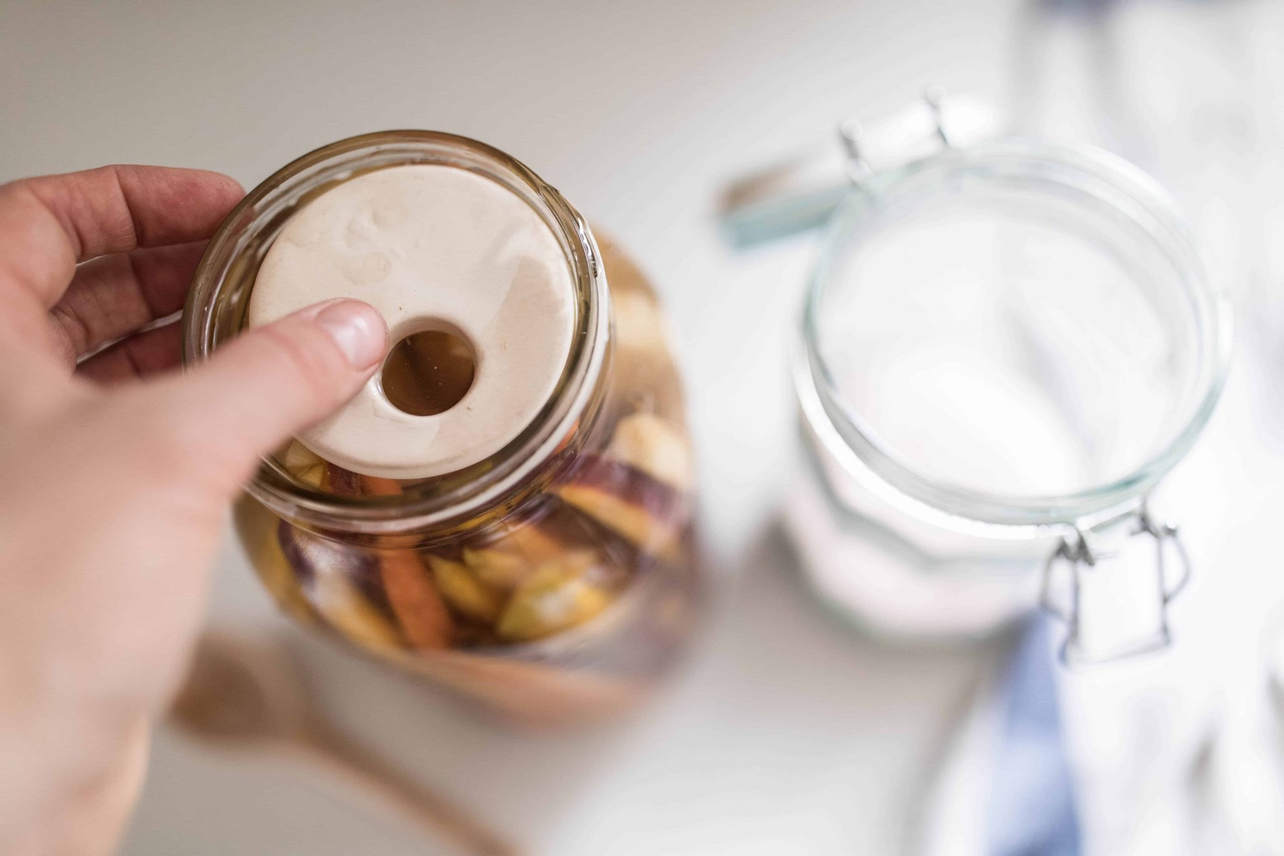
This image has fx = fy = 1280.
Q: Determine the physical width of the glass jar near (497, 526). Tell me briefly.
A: Best guess: 10.4 centimetres.
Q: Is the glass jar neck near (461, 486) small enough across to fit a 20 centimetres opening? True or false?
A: true
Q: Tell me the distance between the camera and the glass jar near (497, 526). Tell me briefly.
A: The camera is 27.6 centimetres from the glass jar near (497, 526).
